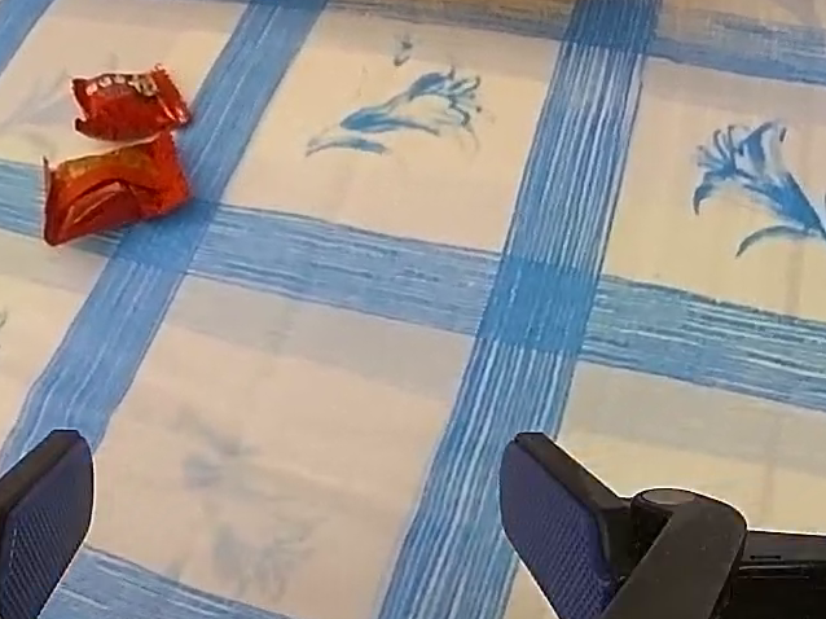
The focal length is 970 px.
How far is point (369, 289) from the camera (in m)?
0.271
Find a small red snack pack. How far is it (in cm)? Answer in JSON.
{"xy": [122, 102], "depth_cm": 31.4}
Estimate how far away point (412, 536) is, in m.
0.226
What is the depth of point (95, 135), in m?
0.319
